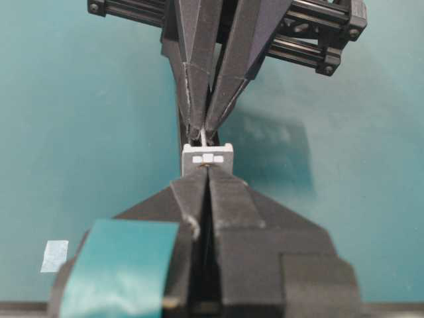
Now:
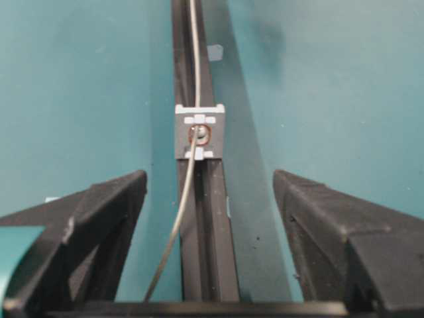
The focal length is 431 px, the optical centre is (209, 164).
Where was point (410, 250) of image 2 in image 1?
on the gripper
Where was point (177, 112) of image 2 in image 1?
[185, 151]
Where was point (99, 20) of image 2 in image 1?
[97, 55]
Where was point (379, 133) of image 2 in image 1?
[379, 167]
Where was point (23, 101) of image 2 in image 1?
[22, 138]
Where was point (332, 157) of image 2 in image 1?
[335, 192]
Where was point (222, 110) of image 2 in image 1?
[231, 150]
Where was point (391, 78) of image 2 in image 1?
[388, 111]
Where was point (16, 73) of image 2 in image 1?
[14, 110]
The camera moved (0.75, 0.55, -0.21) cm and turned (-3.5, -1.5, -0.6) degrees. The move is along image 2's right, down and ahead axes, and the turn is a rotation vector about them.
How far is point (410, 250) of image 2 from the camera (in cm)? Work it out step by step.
Match in image 1: it moves with the camera, so can't triangulate
Estimated depth: about 7.6 cm
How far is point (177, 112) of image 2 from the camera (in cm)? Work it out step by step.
Match in image 1: (185, 151)
Lens distortion: small
With the camera's turn undone = (185, 151) rotated by (3.5, 1.5, 0.6) degrees = (197, 124)
Disparity in x = 197 - 177 = 20 px
Pixels from centre = 197 - 209 = -12 px
Depth = (focal length * move right - pixels from centre * move ahead) / disparity = (431 * 0.75 - (-12) * (-0.21)) / 20 = (323.25 - 2.52) / 20 = 320.73 / 20 = 16.0 cm
